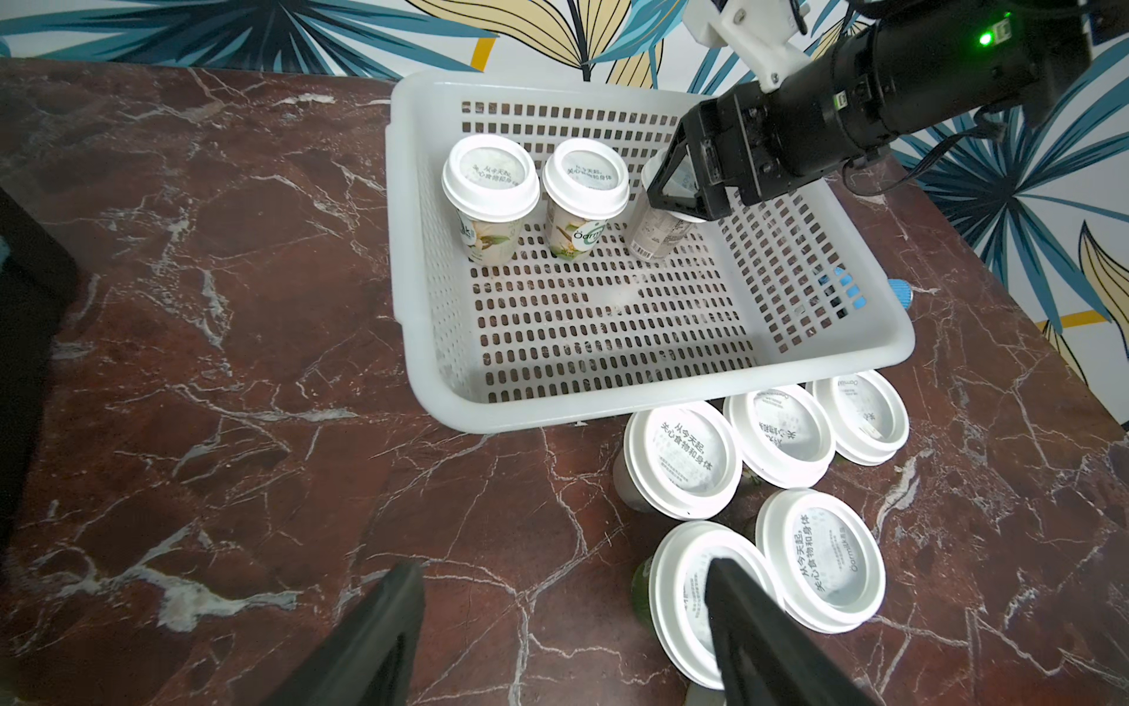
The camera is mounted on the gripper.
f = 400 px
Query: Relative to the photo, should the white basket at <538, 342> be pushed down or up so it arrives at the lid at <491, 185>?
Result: up
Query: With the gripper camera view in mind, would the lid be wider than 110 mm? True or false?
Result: false
